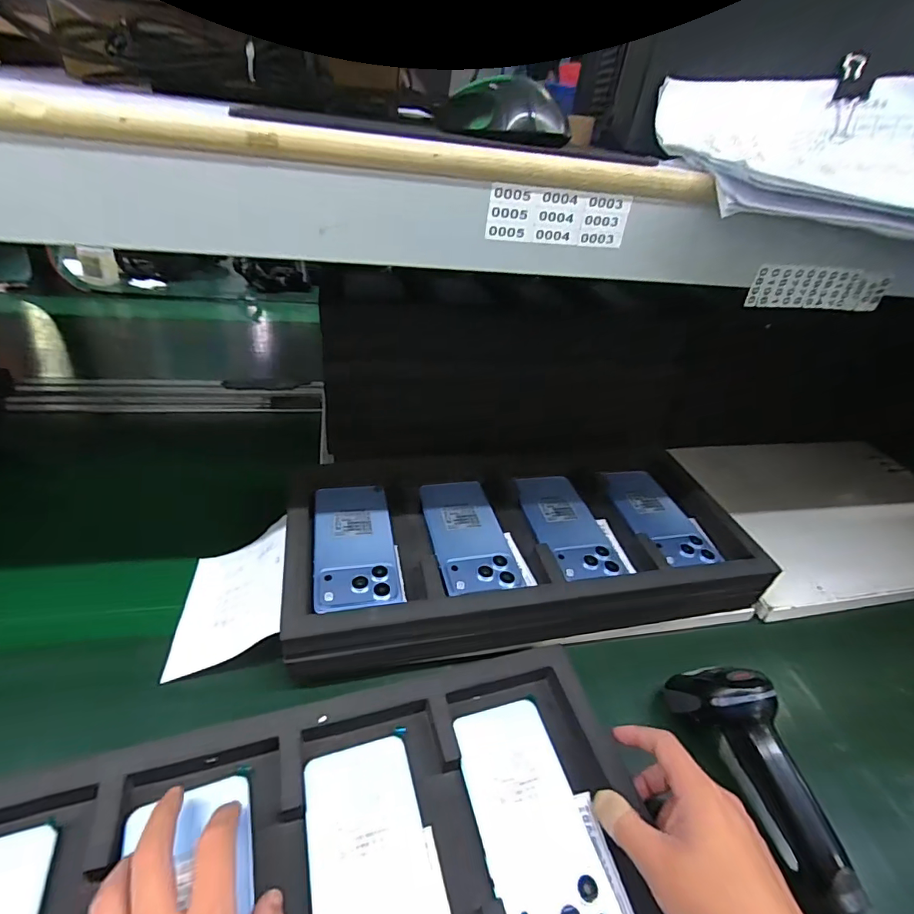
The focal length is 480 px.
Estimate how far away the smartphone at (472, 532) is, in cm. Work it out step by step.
Opposite edges: (453, 483), (487, 591)
Physical size across the line of sight ≈ 11.5 cm
Size in the image = √((487 − 453)² + (591 − 483)²) = 113 px
Distance = focal length × physical size ÷ size in the image = 480 × 11.5 ÷ 113 = 48.8 cm
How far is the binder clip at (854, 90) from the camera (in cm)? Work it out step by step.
Opposite edges: (861, 50), (842, 140)
Physical size across the line of sight ≈ 7.2 cm
Size in the image = √((861 − 842)² + (140 − 50)²) = 92 px
Distance = focal length × physical size ÷ size in the image = 480 × 7.2 ÷ 92 = 37.6 cm
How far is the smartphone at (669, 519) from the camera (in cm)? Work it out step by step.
Opposite edges: (608, 473), (703, 566)
Physical size across the line of sight ≈ 14.8 cm
Size in the image = √((703 − 608)² + (566 − 473)²) = 133 px
Distance = focal length × physical size ÷ size in the image = 480 × 14.8 ÷ 133 = 53.4 cm
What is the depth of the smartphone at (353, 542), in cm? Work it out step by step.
Opposite edges: (358, 486), (358, 609)
Physical size across the line of sight ≈ 12.0 cm
Size in the image = 609 − 486 = 123 px
Distance = focal length × physical size ÷ size in the image = 480 × 12.0 ÷ 123 = 46.8 cm
